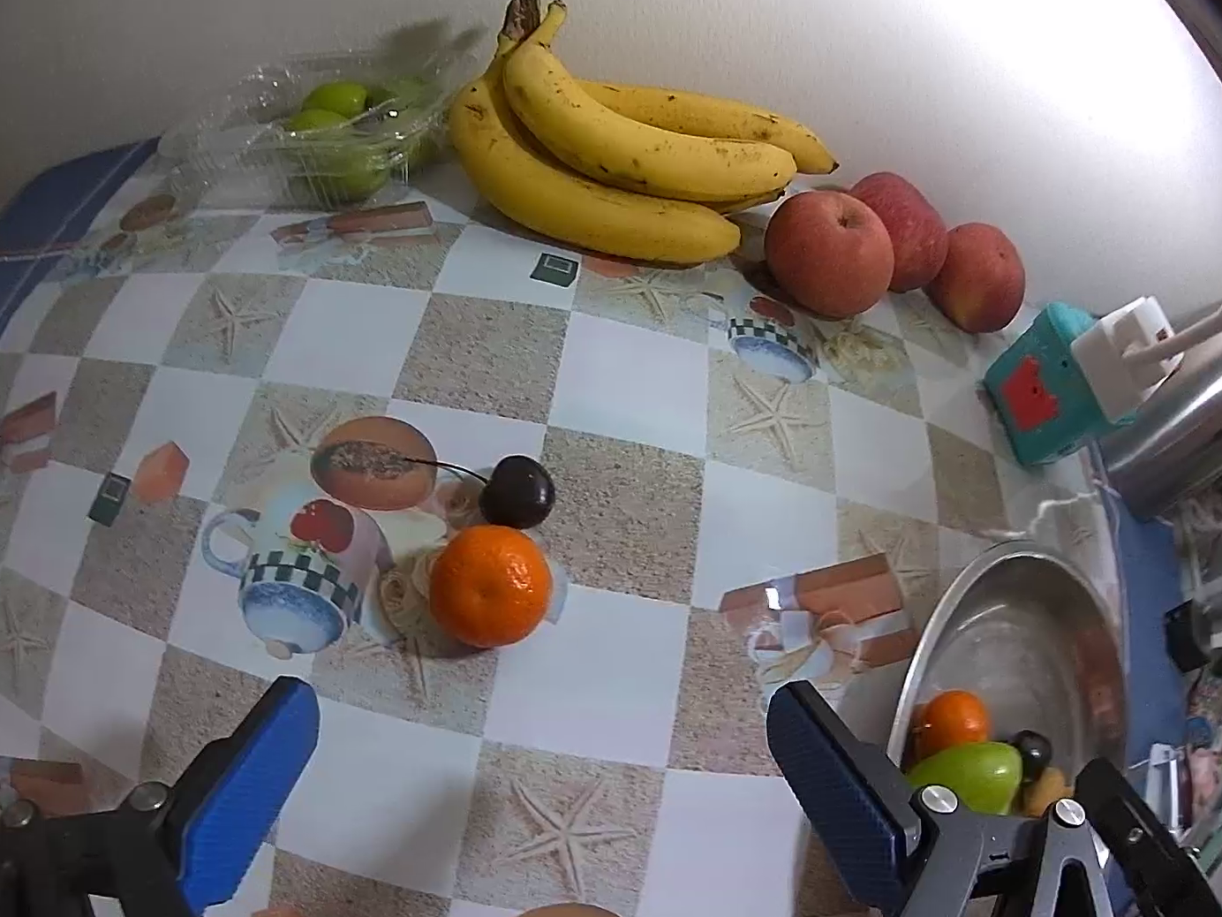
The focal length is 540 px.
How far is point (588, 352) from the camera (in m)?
0.23
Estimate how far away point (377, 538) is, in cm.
20.0
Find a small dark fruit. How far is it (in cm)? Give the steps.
Location: (516, 496)
Endpoints: (489, 479), (550, 510)
Span in pixels = √((550 - 489)² + (510 - 479)²) = 68 px
Real span ≈ 2.4 cm
Depth = focal length × real span / span in pixels = 540 × 2.4 / 68 = 19.1 cm
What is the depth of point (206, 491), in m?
0.20
